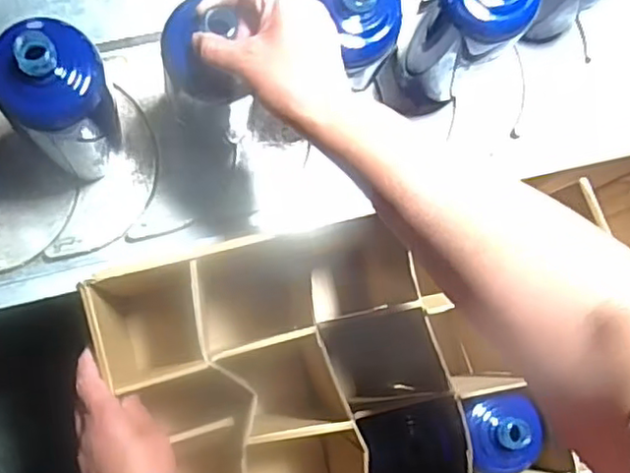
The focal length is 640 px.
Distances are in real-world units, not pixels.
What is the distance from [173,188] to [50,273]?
5.50 inches

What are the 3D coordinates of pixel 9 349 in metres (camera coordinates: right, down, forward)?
(-0.585, 0.218, 1.172)

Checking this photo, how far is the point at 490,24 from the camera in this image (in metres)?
0.54

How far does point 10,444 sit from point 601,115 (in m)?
1.11

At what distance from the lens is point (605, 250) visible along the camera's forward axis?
343 mm

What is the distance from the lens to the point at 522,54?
2.312 feet

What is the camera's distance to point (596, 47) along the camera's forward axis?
72.0 cm

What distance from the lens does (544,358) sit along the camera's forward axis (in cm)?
32.9

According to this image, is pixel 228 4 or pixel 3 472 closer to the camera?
pixel 228 4

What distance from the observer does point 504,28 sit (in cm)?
53.9

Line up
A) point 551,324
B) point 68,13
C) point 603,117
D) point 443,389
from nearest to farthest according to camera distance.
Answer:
point 551,324, point 443,389, point 68,13, point 603,117

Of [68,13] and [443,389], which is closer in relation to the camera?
[443,389]

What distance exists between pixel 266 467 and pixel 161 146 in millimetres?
345

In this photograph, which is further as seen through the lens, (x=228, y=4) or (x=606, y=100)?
(x=606, y=100)

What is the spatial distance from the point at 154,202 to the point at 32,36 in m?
0.20

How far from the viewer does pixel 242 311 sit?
68.5cm

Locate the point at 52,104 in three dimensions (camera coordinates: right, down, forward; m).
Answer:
(-0.190, -0.092, 0.467)

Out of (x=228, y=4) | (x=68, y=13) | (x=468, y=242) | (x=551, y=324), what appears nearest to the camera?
(x=551, y=324)

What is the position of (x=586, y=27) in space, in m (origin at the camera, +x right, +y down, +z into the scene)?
(0.278, -0.210, 0.720)

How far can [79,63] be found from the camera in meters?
0.47

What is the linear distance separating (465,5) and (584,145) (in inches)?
8.64

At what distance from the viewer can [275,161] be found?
771mm

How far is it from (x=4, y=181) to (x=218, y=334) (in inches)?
10.22
